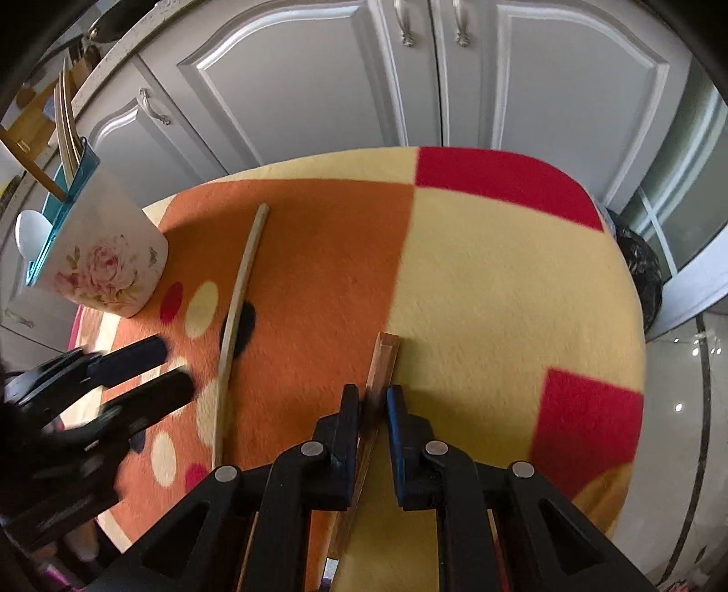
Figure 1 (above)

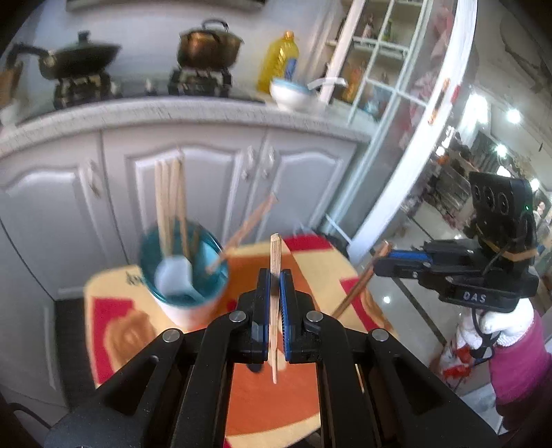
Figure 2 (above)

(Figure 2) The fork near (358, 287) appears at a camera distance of 7.1 inches.
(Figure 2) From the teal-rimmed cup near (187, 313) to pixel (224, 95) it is 22.8 inches.
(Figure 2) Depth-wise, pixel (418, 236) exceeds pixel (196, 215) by 48.8 inches.
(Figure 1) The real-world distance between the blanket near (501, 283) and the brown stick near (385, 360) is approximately 2.9 inches.
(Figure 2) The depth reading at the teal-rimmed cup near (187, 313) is 9.7 inches.
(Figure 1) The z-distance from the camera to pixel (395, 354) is 5.2 inches.
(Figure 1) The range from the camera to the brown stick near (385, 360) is 5.0 inches.
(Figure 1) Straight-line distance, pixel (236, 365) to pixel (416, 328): 4.1 inches.
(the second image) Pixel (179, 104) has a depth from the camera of 14.9 inches.
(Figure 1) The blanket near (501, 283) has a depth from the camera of 5.2 inches.
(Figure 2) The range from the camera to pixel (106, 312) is 10.5 inches.
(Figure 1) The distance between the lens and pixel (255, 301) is 6.4 inches.
